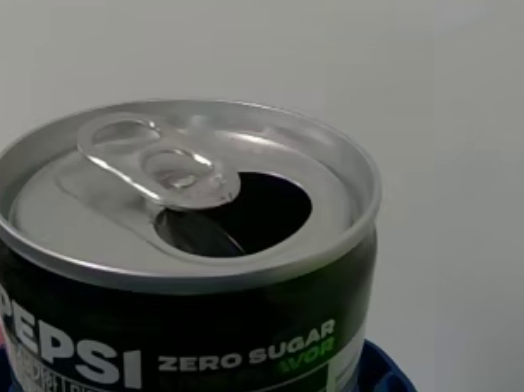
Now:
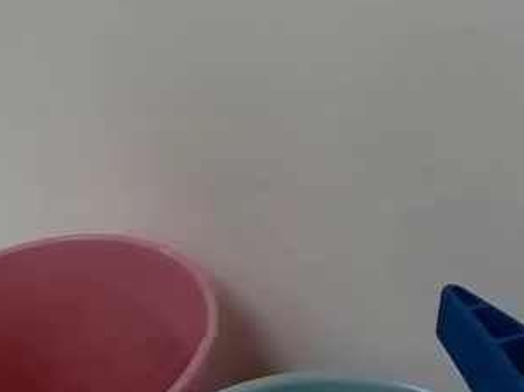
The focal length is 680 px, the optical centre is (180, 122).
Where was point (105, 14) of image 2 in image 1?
[28, 104]
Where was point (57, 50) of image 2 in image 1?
out of view
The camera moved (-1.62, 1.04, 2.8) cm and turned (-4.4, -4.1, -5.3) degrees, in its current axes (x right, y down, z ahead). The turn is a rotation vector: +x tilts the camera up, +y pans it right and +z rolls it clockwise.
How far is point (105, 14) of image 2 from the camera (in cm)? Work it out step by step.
Match in image 1: (28, 104)
Lens distortion: small
Corrected for the turn = (28, 104) rotated by (4.4, 4.1, 5.3) degrees = (82, 41)
Parallax in y = 41 - 14 = 27 px
Pixels from centre = 41 - 122 = -81 px
Depth = (focal length * move down - pixels from centre * move ahead) / parallax = (680 * 1.04 - (-81) * 2.8) / 27 = (707.2 - (-226.8)) / 27 = 934 / 27 = 34.6 cm
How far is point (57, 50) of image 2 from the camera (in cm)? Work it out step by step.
Match in image 1: out of view, so can't triangulate
Estimated depth ~ 39.8 cm
